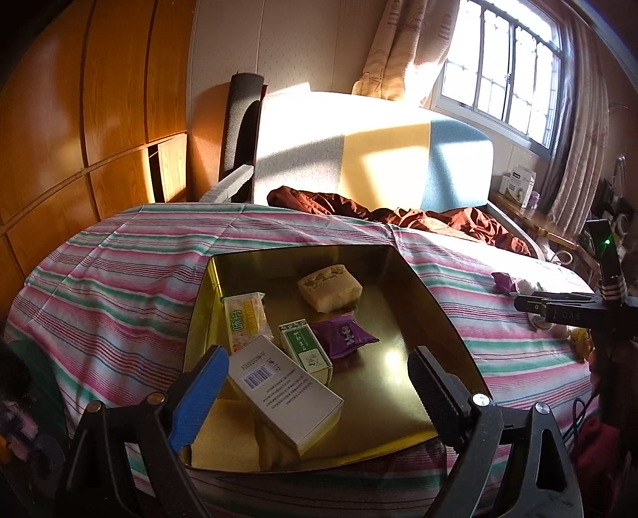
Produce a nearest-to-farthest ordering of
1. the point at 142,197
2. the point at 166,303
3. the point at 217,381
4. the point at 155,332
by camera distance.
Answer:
the point at 217,381 < the point at 155,332 < the point at 166,303 < the point at 142,197

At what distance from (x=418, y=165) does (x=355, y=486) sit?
1110 millimetres

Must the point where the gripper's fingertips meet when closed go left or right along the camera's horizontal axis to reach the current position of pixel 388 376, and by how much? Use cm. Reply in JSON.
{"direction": "right", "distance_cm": 8.0}

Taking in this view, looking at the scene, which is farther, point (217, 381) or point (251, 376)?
point (251, 376)

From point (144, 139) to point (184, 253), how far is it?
85.2 centimetres

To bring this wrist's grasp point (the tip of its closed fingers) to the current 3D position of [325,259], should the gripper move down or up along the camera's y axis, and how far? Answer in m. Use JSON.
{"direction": "up", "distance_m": 0.064}

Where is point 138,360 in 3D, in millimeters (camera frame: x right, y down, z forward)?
(-217, 99, 227)

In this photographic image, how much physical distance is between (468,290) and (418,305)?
0.162 m

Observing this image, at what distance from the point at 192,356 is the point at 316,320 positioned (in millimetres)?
161

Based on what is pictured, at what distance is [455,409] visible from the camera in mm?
65

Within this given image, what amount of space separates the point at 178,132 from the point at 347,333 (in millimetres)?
1390

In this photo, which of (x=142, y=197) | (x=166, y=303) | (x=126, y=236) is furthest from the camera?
(x=142, y=197)

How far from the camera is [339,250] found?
1.190 feet

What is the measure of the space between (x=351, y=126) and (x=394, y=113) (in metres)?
0.207

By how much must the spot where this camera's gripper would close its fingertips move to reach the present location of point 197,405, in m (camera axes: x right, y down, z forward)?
(-0.044, 0.012, -0.057)

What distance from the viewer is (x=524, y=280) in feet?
1.255

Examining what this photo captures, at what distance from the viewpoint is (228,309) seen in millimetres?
288

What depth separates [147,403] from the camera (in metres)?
0.062

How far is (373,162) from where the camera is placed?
942mm

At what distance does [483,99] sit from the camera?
38.19 inches

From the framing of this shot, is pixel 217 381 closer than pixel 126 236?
Yes

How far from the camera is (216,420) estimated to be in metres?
0.165

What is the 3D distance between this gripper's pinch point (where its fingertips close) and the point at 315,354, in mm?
107

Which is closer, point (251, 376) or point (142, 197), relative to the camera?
point (251, 376)

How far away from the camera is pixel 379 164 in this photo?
94.4 cm

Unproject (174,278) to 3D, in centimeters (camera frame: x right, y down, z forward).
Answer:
(-23.1, -0.1, 34.6)

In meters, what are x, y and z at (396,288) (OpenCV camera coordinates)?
(0.120, 0.015, 0.362)
